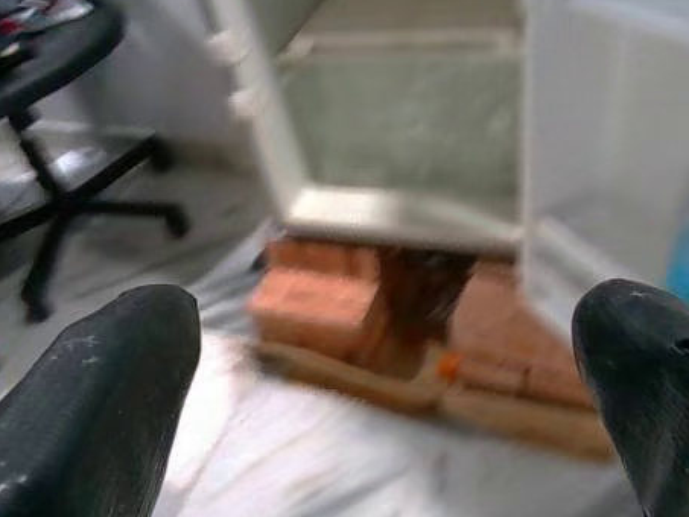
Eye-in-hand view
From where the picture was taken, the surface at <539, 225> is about 61.9 cm away.
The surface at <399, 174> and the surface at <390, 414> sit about 36.5 cm from each other.
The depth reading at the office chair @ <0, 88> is 101.6 cm.
